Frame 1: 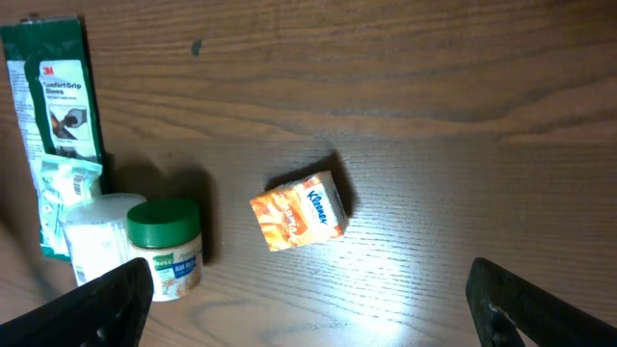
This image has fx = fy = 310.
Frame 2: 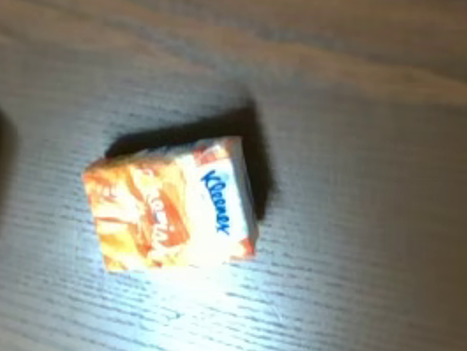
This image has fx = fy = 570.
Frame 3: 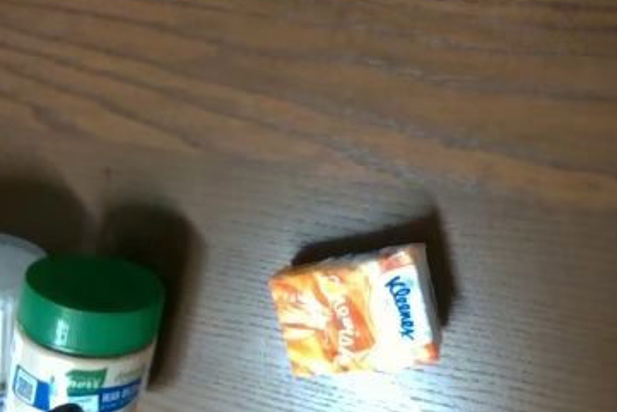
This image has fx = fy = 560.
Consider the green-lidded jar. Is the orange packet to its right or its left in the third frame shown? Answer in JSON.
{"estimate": "right"}
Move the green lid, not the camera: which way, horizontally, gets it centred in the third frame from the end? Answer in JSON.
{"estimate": "right"}
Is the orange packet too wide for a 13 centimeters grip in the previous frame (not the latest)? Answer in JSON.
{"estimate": false}
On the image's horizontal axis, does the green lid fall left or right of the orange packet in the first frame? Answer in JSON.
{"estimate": "left"}
